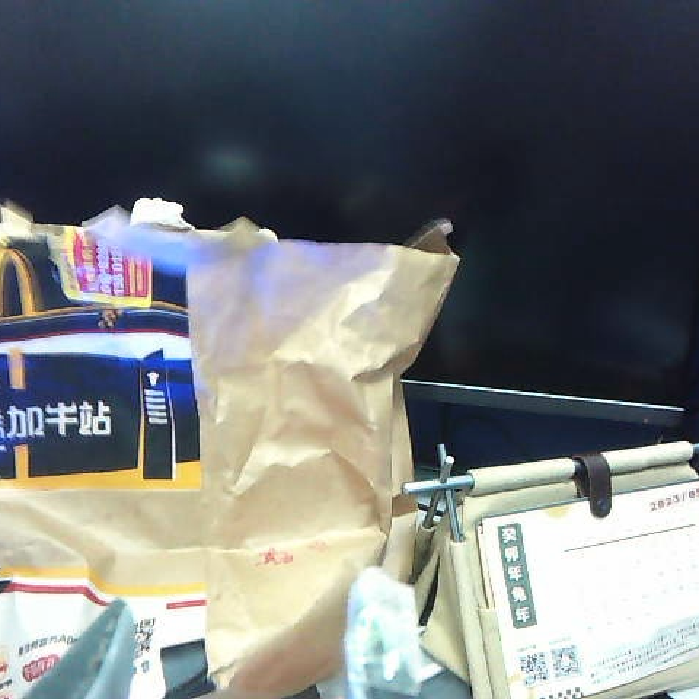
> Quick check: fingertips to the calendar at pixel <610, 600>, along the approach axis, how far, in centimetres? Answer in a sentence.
Projected onto the approach axis, the distance from the fingertips to the calendar at pixel <610, 600> comes to 21.1 centimeters.
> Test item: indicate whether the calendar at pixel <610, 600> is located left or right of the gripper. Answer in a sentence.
In the photo, the calendar at pixel <610, 600> is found to the right of the gripper.
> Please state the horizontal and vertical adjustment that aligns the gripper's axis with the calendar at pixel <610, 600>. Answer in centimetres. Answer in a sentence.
To center the calendar at pixel <610, 600> on the tool axis, the gripper moves 19.6 centimeters right and 26.7 centimeters down.
